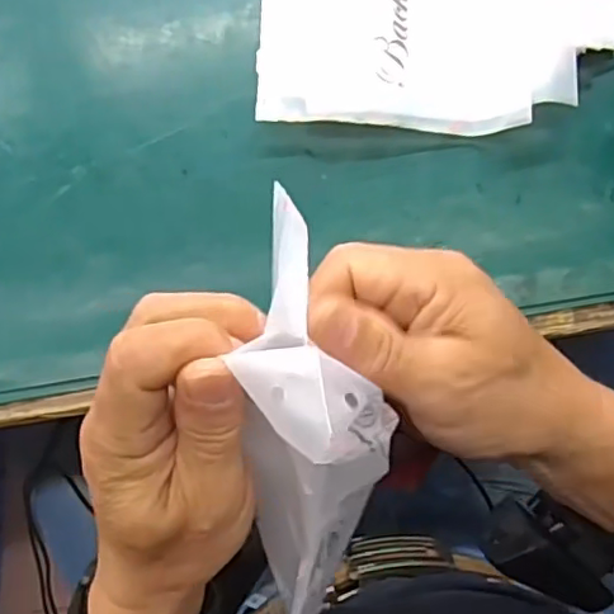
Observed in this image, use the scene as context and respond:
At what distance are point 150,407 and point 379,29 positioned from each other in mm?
254

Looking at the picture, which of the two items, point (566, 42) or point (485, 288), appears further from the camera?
point (566, 42)

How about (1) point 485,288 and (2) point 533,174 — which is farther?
(2) point 533,174

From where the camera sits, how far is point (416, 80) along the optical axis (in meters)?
0.39

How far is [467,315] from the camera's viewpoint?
0.26 m

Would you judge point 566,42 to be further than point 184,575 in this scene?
Yes

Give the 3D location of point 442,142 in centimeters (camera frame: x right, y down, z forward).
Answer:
(7.7, -9.3, 40.0)

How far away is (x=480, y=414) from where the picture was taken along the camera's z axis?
0.829 ft

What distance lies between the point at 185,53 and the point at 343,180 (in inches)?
4.56

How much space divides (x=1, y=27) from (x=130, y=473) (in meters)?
0.29

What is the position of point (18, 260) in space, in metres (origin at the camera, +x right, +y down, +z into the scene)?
(-0.157, -0.025, 0.392)

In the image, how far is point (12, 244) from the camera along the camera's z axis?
392 millimetres

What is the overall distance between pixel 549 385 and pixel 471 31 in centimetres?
21.7

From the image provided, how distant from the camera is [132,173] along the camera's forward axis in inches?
15.58

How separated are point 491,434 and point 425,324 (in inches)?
1.85

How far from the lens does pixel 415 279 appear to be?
0.860 feet

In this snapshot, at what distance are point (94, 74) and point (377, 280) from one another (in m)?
0.23

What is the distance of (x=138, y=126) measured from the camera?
400 millimetres

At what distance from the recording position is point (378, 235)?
390 millimetres

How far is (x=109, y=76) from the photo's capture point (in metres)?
0.40

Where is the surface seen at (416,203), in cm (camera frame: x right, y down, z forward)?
(6.1, -5.7, 39.1)
